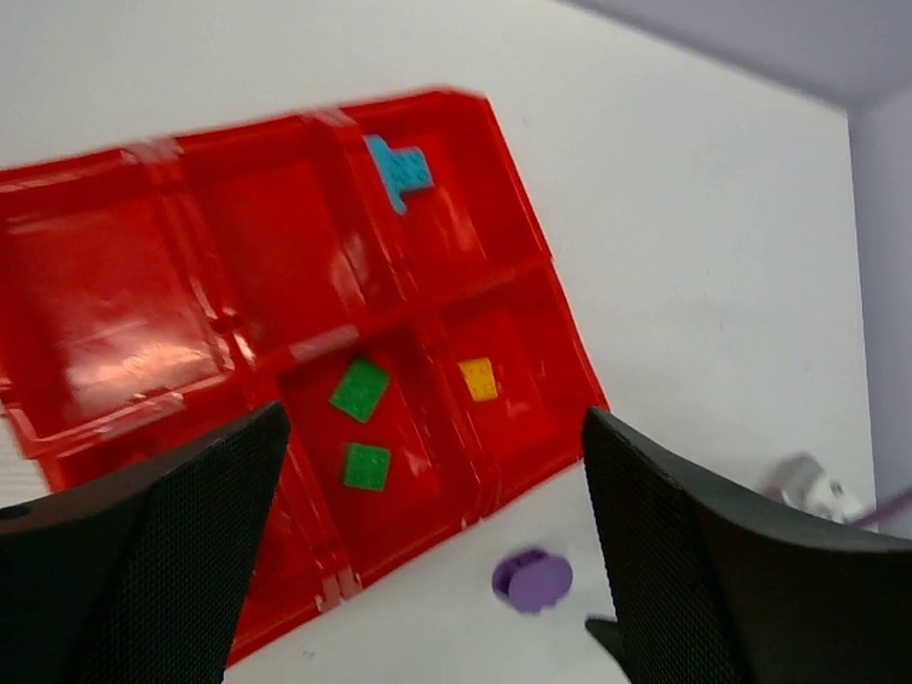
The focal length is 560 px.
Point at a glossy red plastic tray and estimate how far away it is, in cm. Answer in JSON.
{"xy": [194, 278], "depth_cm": 33.3}
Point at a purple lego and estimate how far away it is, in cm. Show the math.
Position in the image: (533, 577)
Edges: (509, 602), (556, 556)
Apparent span = sqrt((556 - 509)^2 + (602 - 556)^2) = 66 px
True span ≈ 5.4 cm
Distance = focal length * true span / apparent span = 560 * 5.4 / 66 = 45.8 cm
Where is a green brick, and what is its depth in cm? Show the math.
Position in the image: (359, 391)
Edges: (347, 412), (376, 364)
Apparent span = sqrt((376 - 347)^2 + (412 - 364)^2) = 56 px
True span ≈ 4.3 cm
Distance = focal length * true span / apparent span = 560 * 4.3 / 56 = 43.0 cm
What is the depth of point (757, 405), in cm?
63.0
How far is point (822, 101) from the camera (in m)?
0.734
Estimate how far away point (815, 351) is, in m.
0.681
